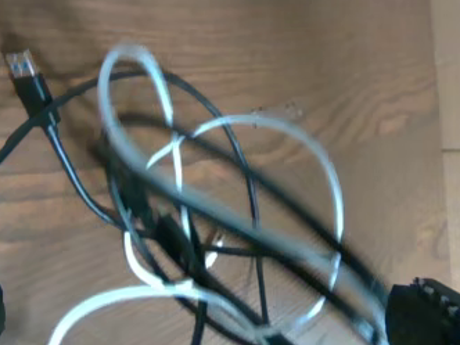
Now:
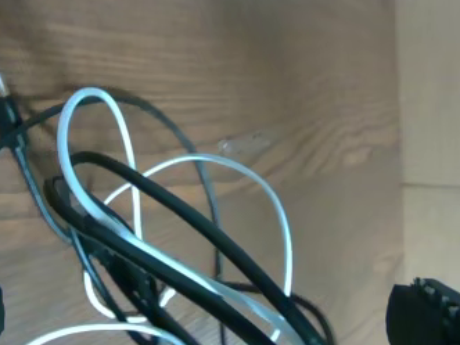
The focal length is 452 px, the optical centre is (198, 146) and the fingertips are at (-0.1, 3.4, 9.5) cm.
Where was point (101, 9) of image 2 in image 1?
out of view
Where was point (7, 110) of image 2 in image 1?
[37, 88]
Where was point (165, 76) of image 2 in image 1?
[193, 49]
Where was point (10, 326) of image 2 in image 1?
[54, 303]
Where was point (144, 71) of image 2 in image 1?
[171, 44]
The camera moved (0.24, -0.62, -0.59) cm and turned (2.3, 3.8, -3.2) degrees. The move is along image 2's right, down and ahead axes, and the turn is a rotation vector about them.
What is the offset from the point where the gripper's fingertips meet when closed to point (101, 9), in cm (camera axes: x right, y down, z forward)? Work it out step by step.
In image 1: out of view, so can't triangulate
Depth ≈ 28.8 cm
Right of the camera = (x − centre x) × depth ÷ focal length = (101 − 198) × 28.8 ÷ 452 = -6.2 cm
Down from the camera = (y − centre y) × depth ÷ focal length = (9 − 146) × 28.8 ÷ 452 = -8.7 cm
From the fingertips = (right, down, depth) − fingertips = (-6.2, -8.7, 28.8) − (-0.1, 3.4, 9.5) = (-6.1, -12.1, 19.3) cm
Between the fingers? no
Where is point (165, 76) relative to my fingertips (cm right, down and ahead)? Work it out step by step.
In image 1: (193, 49)
Lens distortion: small
With the camera's turn undone = (193, 49) rotated by (-2.3, -3.8, 3.2) degrees = (168, 67)
Parallax in y = 67 − 76 = -9 px, too small to triangulate
Depth ≈ 33.3 cm
Right of the camera = (x − centre x) × depth ÷ focal length = (165 − 198) × 33.3 ÷ 452 = -2.4 cm
Down from the camera = (y − centre y) × depth ÷ focal length = (76 − 146) × 33.3 ÷ 452 = -5.2 cm
From the fingertips = (right, down, depth) − fingertips = (-2.4, -5.2, 33.3) − (-0.1, 3.4, 9.5) = (-2.3, -8.6, 23.8) cm
Between the fingers? no
